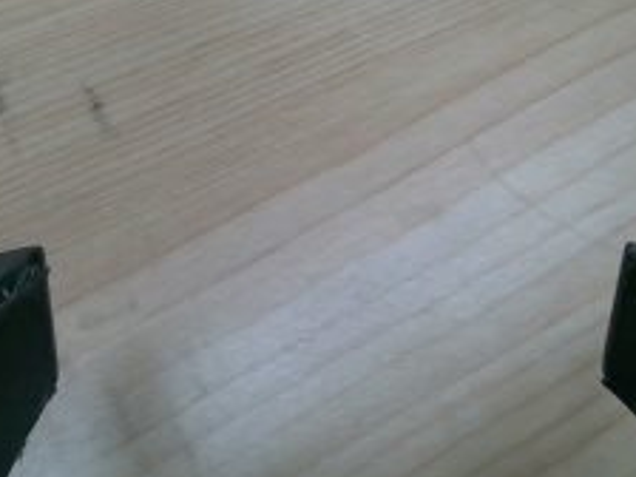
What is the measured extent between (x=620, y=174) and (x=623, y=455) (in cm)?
5.9

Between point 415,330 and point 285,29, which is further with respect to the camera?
point 285,29

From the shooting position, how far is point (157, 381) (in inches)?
4.64

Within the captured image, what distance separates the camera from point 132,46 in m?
0.147

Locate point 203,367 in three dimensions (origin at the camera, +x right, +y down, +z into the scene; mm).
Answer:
(-23, 25, 120)

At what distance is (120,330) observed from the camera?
4.77 inches

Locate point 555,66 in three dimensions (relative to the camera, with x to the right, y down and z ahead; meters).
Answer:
(0.056, -0.041, 0.151)

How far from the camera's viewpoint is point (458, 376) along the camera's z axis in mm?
122

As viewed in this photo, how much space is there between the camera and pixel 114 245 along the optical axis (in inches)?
5.02

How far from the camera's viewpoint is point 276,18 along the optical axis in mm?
152

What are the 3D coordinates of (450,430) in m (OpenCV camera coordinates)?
(0.024, 0.036, 0.118)

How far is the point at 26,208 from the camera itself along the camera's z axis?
0.129m

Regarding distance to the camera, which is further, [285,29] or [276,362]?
[285,29]

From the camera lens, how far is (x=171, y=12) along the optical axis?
0.151 meters

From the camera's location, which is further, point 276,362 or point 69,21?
point 69,21

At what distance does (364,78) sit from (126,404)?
90mm

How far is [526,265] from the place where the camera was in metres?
0.132

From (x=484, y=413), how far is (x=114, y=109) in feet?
0.338

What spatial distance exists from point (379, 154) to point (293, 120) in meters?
0.021

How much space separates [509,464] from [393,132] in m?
0.073

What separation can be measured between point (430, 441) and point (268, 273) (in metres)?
0.045
